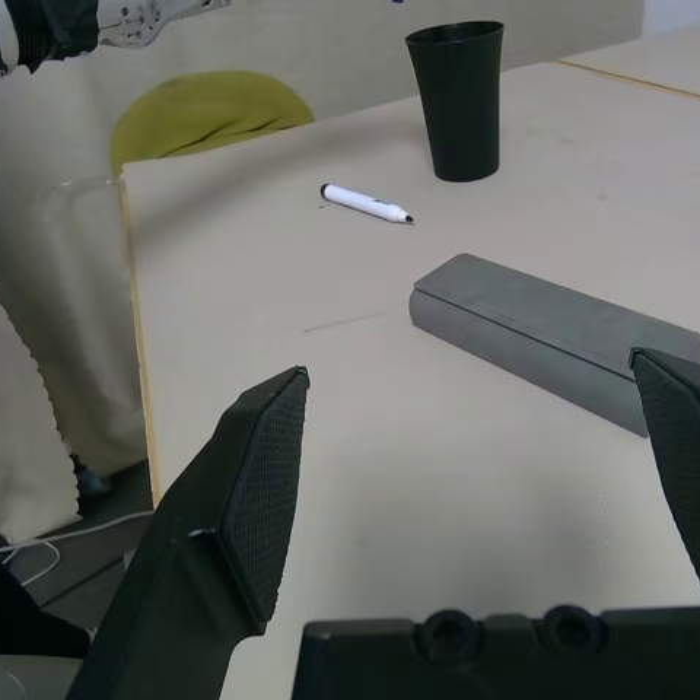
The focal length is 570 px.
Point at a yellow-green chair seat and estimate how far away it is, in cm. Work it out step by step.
Position in the image: (206, 108)
Edge pixels: (113, 134), (291, 87)
Size in pixels = √((291 - 113)² + (134 - 87)²) = 184 px
Real size ≈ 30.2 cm
Depth = focal length × real size / size in pixels = 570 × 30.2 / 184 = 93.6 cm
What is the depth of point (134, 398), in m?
1.204
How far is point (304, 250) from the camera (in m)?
0.461
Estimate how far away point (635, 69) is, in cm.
72.9
